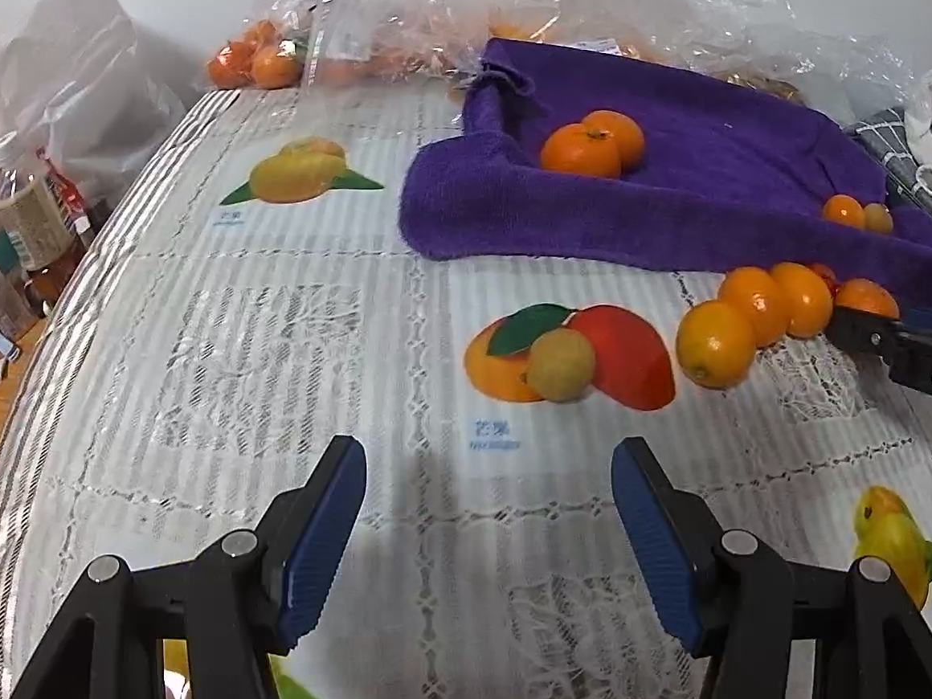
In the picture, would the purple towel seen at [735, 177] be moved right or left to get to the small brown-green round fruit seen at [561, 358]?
left
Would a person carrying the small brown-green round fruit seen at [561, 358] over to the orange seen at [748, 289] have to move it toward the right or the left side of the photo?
right
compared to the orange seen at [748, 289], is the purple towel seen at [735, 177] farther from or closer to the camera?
farther
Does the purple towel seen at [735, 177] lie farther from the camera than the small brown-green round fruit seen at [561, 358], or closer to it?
farther
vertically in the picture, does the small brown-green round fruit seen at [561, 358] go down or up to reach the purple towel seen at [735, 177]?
up
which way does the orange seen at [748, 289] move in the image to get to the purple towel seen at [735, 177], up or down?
up
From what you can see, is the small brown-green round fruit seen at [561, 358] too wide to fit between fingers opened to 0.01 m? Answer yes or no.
yes
